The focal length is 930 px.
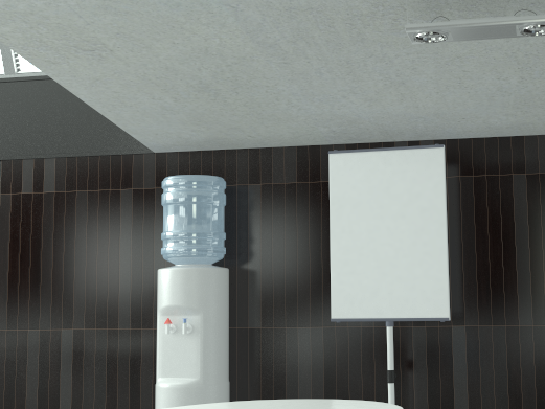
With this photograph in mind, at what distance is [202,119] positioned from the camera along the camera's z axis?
5.31 meters

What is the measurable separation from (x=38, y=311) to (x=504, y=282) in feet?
9.66

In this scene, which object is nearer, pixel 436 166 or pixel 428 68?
pixel 428 68

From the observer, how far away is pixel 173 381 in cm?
531

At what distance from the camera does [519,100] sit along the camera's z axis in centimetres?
478

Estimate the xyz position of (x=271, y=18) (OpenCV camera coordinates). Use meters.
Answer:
(0.00, -0.80, 3.98)

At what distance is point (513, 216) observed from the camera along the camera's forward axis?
529 centimetres

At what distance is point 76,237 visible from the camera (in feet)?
19.9

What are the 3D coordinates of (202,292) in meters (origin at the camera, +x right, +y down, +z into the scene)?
(-0.39, 0.50, 5.32)

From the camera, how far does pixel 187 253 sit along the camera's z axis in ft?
17.6

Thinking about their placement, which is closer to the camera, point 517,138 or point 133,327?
point 517,138

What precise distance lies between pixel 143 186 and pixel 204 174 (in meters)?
0.41

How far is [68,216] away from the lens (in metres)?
6.09

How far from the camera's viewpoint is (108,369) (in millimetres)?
5921

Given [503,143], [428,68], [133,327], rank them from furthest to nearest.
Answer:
[133,327], [503,143], [428,68]

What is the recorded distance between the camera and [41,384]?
6039 mm

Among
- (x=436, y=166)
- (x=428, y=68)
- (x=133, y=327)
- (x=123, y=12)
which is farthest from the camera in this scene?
(x=133, y=327)

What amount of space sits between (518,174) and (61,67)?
102 inches

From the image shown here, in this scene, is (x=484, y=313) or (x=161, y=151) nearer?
(x=484, y=313)

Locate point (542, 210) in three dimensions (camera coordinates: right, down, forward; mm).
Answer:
(1556, 37, 5243)

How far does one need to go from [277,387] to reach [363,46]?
2.32 metres

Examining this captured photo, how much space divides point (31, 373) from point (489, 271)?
9.67 ft

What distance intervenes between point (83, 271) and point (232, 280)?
0.99 m
